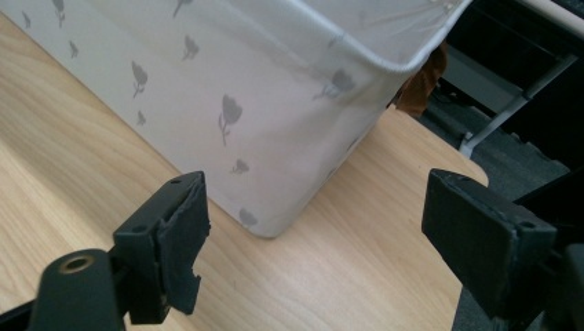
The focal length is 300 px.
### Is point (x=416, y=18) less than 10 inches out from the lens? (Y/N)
N.

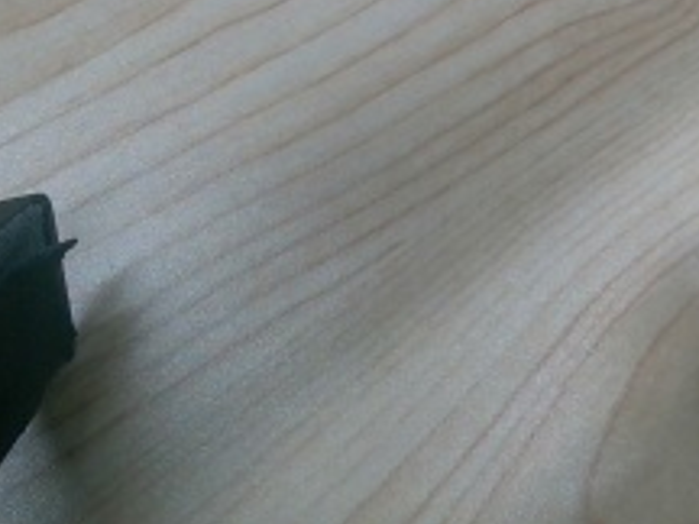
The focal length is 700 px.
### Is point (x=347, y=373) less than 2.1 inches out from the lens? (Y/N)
N.

